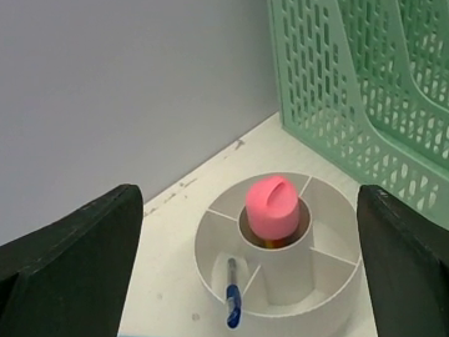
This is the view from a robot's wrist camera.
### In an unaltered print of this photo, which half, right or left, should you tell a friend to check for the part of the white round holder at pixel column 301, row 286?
Right

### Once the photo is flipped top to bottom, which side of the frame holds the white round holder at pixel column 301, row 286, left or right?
Right

